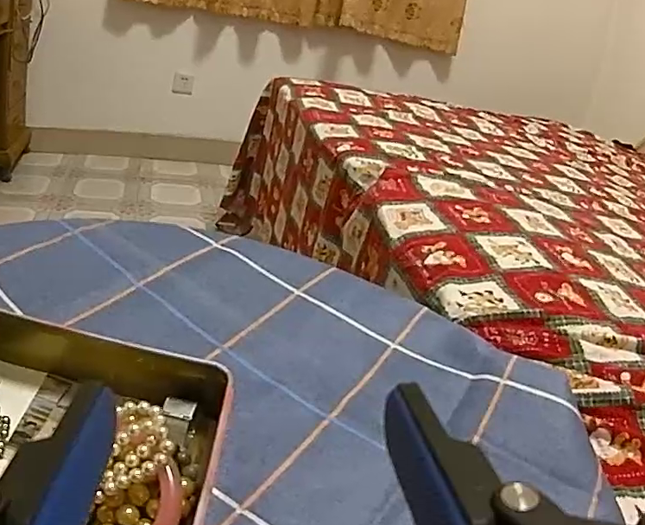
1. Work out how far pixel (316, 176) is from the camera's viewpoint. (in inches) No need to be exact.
Approximately 37 inches.
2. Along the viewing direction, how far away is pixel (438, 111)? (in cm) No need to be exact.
The depth is 137 centimeters.
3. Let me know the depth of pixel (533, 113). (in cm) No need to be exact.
259 centimeters.
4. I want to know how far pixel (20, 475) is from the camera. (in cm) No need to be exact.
Approximately 7 centimeters.
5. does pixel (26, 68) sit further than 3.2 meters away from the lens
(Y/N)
N.
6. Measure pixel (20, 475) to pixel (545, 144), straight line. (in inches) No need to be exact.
I get 60 inches.
